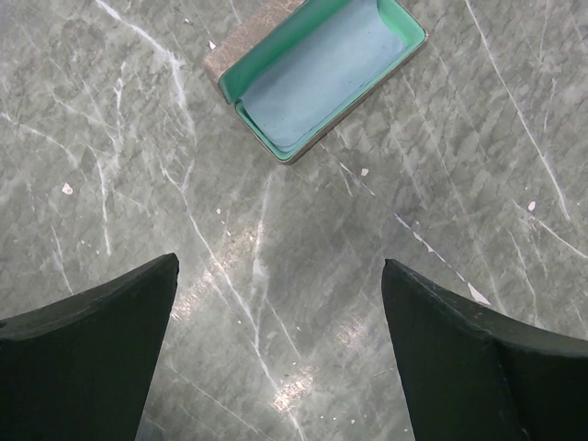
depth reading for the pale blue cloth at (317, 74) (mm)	297
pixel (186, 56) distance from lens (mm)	311
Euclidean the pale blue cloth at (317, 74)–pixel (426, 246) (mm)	170
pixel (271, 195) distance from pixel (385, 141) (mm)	106
